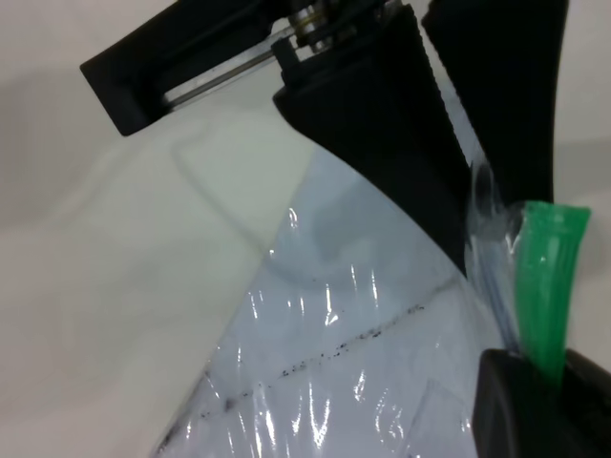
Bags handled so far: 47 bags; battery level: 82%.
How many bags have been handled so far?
47 bags
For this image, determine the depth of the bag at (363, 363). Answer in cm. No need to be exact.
That's 27 centimeters.
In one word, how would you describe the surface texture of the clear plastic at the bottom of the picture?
Wrinkled
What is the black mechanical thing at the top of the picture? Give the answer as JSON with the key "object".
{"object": "robot gripper"}
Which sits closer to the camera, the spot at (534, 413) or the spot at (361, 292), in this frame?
The spot at (534, 413) is in front.
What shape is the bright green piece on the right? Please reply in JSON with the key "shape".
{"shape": "narrow elongated strip"}
